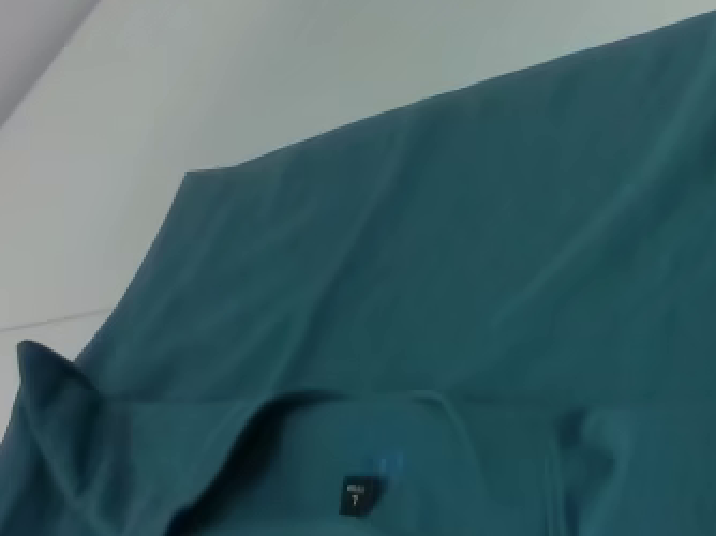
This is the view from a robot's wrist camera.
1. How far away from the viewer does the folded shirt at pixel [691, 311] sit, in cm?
41.9
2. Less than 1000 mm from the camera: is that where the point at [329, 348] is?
yes
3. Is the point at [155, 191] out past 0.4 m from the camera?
yes
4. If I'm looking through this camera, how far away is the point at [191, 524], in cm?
50.2
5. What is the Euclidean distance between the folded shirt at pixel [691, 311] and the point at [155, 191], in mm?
448
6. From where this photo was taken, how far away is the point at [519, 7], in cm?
66.6
